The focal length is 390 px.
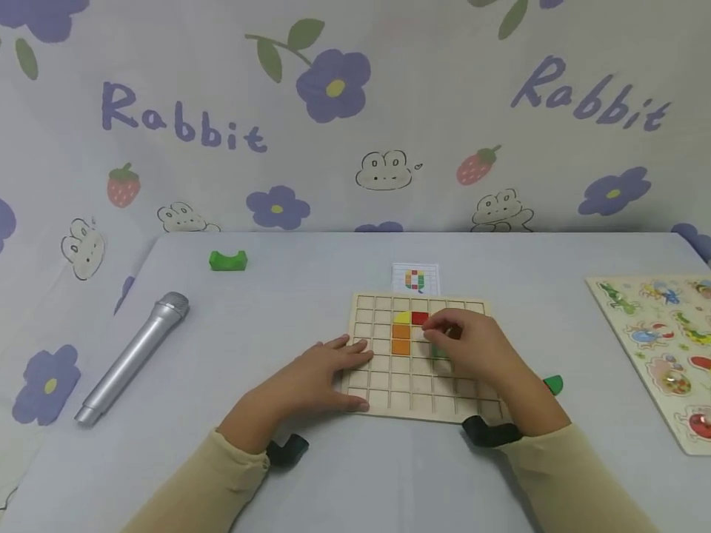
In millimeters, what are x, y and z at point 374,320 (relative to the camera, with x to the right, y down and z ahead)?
(29, 95, 620)

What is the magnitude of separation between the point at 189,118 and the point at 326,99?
0.710ft

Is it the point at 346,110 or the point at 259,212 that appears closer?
the point at 346,110

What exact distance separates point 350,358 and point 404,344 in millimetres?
94

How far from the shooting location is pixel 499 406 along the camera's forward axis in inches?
20.25

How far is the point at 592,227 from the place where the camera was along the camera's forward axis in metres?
0.829

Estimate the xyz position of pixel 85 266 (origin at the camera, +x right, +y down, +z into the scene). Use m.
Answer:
(-0.406, -0.001, 0.559)

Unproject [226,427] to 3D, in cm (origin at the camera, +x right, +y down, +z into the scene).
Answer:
(-14.6, 20.2, 42.9)

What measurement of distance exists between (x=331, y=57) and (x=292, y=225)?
35.2cm

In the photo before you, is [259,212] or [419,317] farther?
[259,212]

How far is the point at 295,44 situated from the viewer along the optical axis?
49.5cm

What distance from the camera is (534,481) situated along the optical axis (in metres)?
0.420

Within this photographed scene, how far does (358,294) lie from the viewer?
2.166 feet

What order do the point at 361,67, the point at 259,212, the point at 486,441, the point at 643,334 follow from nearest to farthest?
the point at 486,441
the point at 361,67
the point at 643,334
the point at 259,212

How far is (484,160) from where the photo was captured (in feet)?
2.175

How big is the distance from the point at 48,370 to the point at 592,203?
0.943 meters

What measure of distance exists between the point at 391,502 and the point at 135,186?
26.61 inches

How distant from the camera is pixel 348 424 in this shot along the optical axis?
50.2 cm

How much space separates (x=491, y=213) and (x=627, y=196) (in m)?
0.241

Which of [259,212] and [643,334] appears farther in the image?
[259,212]

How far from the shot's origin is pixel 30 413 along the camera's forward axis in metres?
0.479

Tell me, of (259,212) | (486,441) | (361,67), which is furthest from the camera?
(259,212)

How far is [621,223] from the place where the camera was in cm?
81.6
